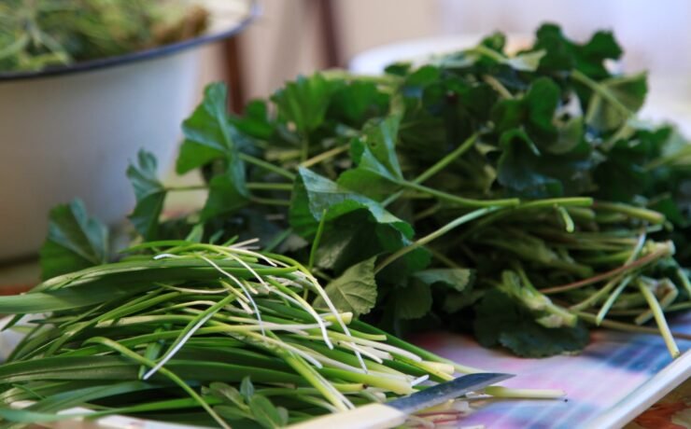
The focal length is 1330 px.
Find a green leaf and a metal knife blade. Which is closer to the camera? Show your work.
Green leaf: at (331, 204), depth ≈ 72.2 cm
Metal knife blade: at (446, 391), depth ≈ 65.1 cm
Compare the depths: 65.1 < 72.2
Closer: metal knife blade
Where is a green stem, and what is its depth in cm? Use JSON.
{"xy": [613, 272], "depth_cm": 78.3}
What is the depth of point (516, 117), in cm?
81.6
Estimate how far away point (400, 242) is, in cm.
72.2
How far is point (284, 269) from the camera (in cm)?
68.1
